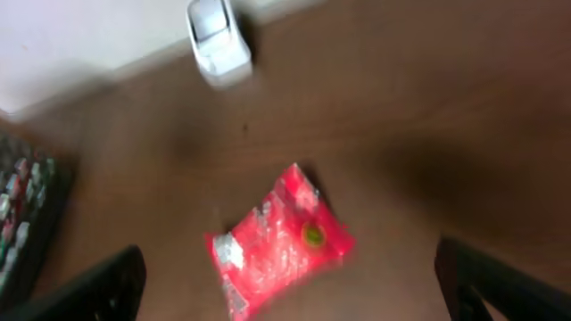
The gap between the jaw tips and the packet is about 216 millimetres.
